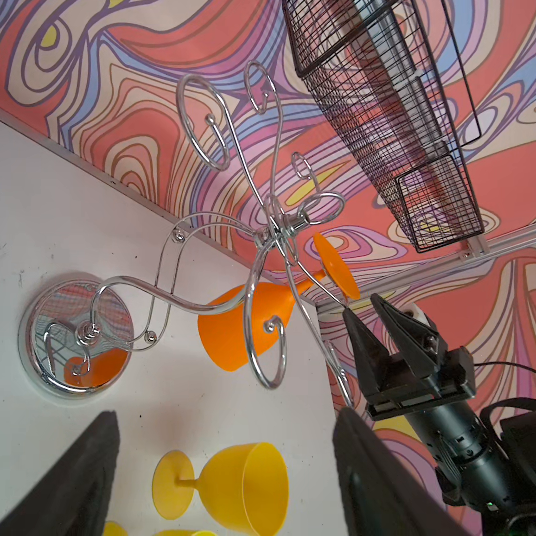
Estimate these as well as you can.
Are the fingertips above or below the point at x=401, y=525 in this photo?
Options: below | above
above
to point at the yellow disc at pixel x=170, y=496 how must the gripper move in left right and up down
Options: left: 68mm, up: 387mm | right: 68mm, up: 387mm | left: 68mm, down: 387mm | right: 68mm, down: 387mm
left: 68mm, down: 387mm
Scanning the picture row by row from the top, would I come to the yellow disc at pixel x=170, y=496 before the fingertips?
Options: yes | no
no
